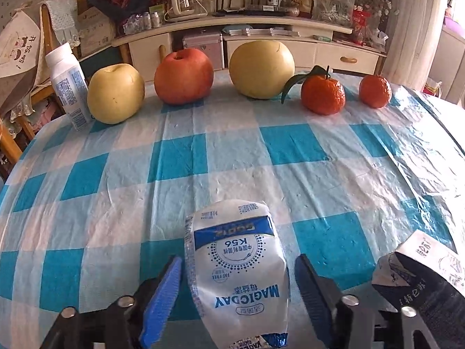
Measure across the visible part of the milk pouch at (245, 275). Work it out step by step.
Physical span ≈ 5.3 cm
Endpoints: (190, 291), (287, 264)
Span in the image = √((287 − 190)² + (291 − 264)²) = 101 px
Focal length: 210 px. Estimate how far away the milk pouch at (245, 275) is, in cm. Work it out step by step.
Depth = focal length × physical span ÷ span in the image = 210 × 5.3 ÷ 101 = 11.0 cm
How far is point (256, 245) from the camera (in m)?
0.116
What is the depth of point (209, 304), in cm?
10.0
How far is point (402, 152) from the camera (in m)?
0.195
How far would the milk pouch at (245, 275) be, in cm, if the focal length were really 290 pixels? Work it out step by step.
Depth = focal length × physical span ÷ span in the image = 290 × 5.3 ÷ 101 = 15.2 cm
